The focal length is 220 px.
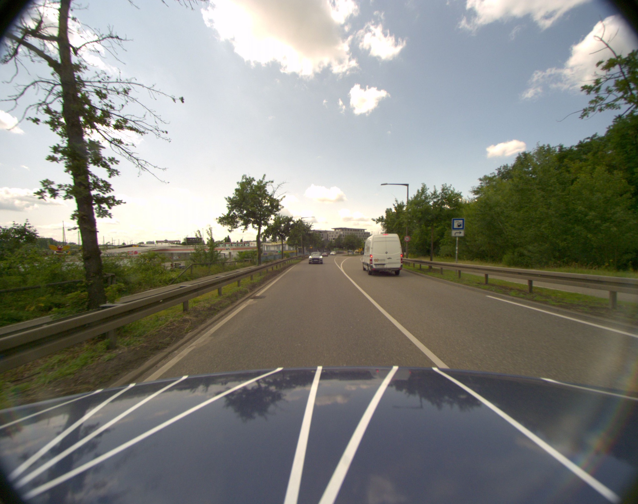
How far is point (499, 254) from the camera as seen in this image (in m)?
19.0

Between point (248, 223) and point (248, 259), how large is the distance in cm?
937

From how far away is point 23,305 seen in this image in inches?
217

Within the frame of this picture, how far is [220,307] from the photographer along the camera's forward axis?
20.6 feet

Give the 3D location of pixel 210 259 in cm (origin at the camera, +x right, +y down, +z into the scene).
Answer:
(-853, 40, 1745)

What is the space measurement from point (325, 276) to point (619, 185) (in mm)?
15383

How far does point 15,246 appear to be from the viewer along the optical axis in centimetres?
798

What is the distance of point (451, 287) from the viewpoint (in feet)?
32.2

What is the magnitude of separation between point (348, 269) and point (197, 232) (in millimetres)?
12509

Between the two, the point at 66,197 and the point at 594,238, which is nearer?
the point at 66,197

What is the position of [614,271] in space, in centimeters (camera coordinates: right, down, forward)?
(1425, 84, 1086)

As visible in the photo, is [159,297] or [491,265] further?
[491,265]

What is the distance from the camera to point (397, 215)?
27329 mm

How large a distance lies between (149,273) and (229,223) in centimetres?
566

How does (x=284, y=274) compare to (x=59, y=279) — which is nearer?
(x=59, y=279)

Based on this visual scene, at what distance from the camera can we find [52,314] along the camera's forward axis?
5.96m

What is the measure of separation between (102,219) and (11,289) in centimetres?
412

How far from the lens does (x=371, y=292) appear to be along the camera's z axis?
9.05 metres

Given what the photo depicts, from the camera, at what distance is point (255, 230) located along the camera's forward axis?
15.9m

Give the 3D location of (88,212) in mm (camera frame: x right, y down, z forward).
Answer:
(-4021, -722, 3887)

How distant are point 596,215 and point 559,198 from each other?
216 centimetres

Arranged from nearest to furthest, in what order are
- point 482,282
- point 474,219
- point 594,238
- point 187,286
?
1. point 482,282
2. point 187,286
3. point 594,238
4. point 474,219

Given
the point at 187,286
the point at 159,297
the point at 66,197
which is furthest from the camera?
the point at 187,286
